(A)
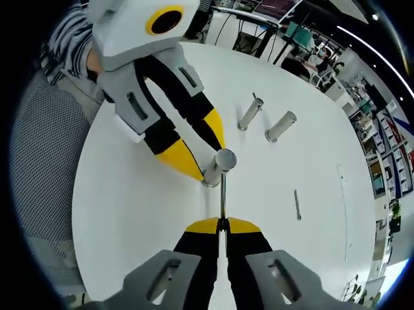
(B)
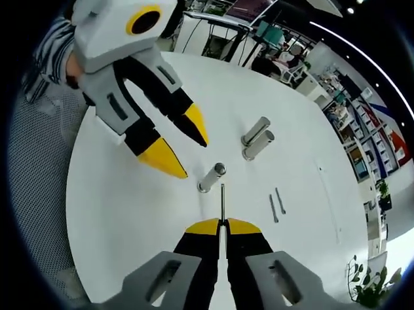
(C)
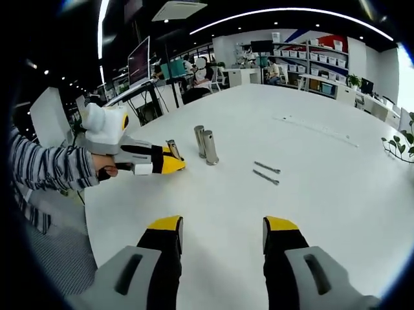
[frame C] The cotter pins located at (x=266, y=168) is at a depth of 23.1 centimetres.
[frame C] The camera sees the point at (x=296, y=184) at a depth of 19.1 centimetres.
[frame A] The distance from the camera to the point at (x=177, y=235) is 13.3 centimetres.
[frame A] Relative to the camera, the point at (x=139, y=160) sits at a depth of 15.7 centimetres.
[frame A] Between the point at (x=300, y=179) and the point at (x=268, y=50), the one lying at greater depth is the point at (x=268, y=50).
